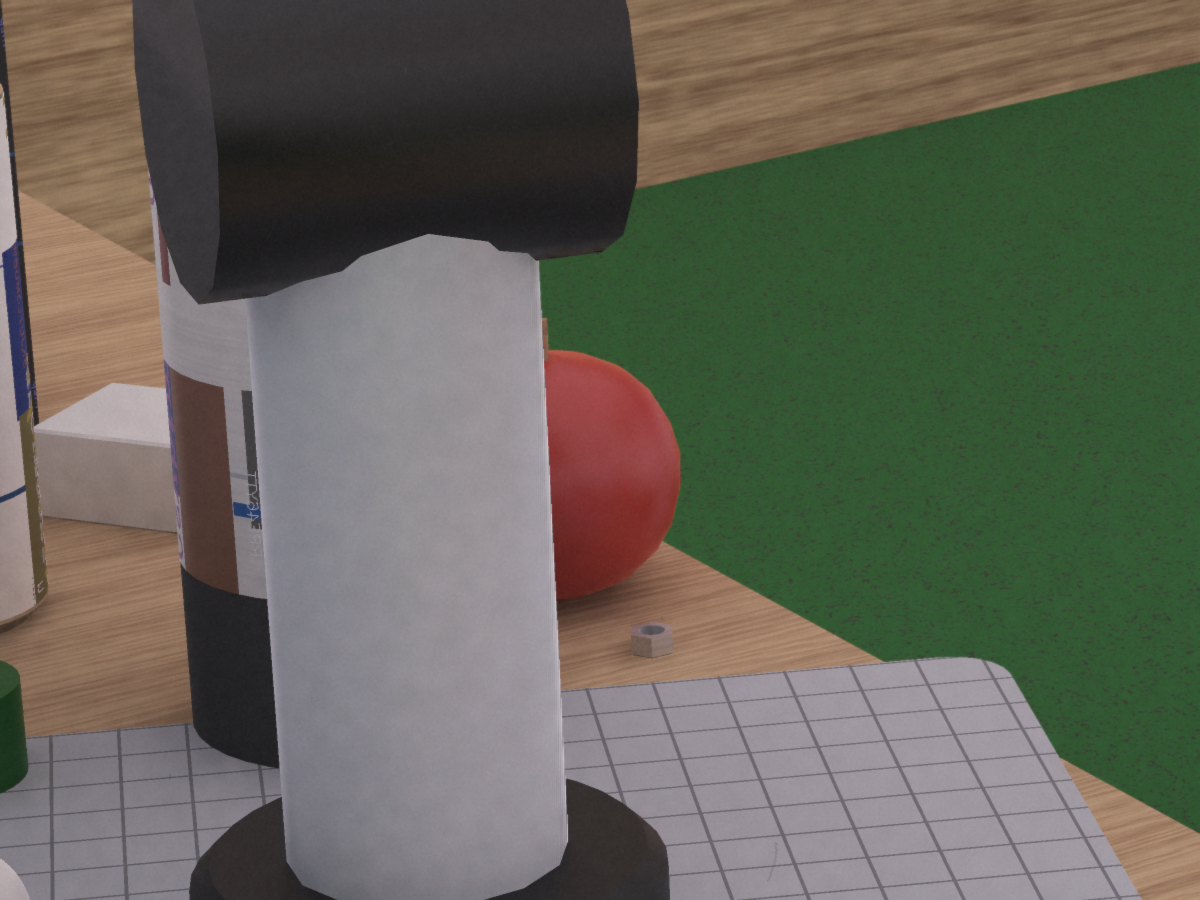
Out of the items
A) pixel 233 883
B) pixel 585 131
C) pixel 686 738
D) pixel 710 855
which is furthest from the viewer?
pixel 686 738

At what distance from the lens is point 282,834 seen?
0.851 meters

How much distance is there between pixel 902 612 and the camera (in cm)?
286.8

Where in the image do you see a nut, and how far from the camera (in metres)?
(651, 639), 1.026 metres

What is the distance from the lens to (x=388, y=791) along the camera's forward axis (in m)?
0.809

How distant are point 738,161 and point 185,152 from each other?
10.435 ft

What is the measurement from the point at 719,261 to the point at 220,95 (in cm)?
291.6

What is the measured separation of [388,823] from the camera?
2.661 feet

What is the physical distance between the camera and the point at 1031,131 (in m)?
4.016

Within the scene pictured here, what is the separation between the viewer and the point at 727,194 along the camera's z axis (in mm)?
3858

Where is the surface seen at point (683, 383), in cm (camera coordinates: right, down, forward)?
(6.3, -5.1, 335.1)

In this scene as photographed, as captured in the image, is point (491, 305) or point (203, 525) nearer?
point (491, 305)

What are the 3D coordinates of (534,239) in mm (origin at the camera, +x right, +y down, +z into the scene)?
(-12, -38, 786)

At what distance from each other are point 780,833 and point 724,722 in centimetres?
6.4

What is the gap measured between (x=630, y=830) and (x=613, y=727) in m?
0.143

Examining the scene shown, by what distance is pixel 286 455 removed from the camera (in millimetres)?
798

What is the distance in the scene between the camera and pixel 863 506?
306.7 centimetres
